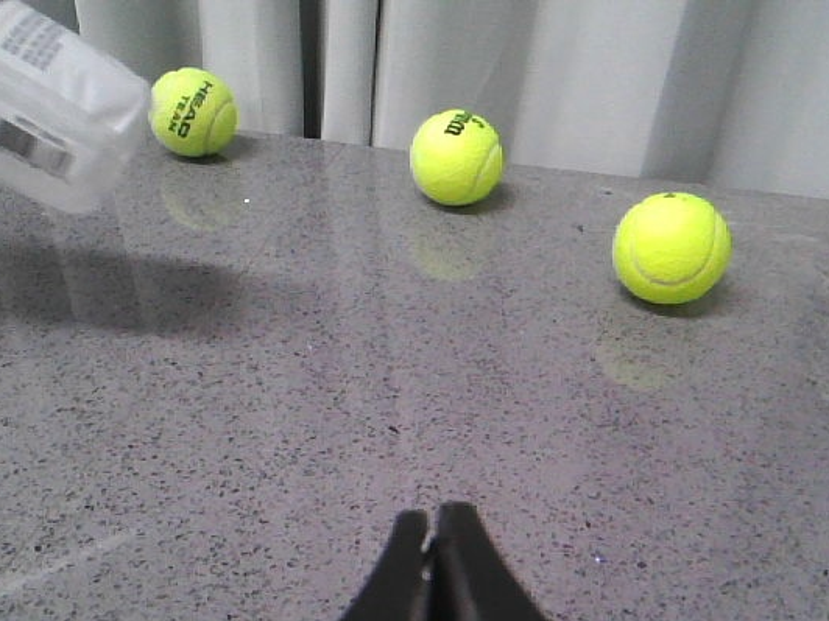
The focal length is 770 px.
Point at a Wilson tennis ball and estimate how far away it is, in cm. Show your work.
Position in the image: (673, 237)
Opposite edges: (613, 249), (731, 249)
Apparent size = 731 - 613 = 118 px
Real size ≈ 6.7 cm
Depth = focal length · real size / apparent size = 770 · 6.7 / 118 = 43.7 cm
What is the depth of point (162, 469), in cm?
33.3
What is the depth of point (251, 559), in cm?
29.6
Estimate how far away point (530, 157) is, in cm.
68.3
